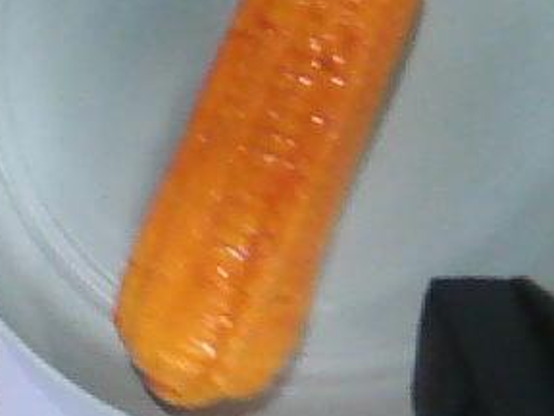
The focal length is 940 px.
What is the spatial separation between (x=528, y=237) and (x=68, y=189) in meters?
0.111

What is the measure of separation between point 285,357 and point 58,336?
2.18 inches

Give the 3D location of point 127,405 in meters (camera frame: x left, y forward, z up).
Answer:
(0.034, 0.222, -0.045)

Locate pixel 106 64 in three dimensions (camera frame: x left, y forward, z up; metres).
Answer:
(0.043, 0.234, 0.036)

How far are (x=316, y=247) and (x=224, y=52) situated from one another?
1.82 inches

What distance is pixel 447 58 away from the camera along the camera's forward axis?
0.224 meters

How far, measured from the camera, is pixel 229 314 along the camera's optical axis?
0.198 meters

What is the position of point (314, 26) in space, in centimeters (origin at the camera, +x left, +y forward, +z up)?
(-0.8, 19.1, 3.7)

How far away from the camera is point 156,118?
9.22 inches

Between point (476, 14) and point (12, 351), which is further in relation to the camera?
point (12, 351)

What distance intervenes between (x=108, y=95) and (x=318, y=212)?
2.66 inches

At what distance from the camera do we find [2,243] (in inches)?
9.12

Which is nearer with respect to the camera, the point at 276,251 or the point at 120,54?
the point at 276,251

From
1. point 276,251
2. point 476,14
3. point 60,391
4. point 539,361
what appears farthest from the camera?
point 60,391

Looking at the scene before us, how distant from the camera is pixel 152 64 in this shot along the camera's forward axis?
0.233m

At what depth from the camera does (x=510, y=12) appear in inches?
8.71

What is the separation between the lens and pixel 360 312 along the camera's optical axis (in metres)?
0.233

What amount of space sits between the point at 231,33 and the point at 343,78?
0.025 m

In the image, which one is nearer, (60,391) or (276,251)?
(276,251)

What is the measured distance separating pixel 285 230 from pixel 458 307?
3.48 inches

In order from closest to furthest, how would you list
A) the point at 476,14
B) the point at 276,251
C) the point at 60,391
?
the point at 276,251 < the point at 476,14 < the point at 60,391

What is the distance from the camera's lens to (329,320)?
0.767ft

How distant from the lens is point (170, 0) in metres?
0.231
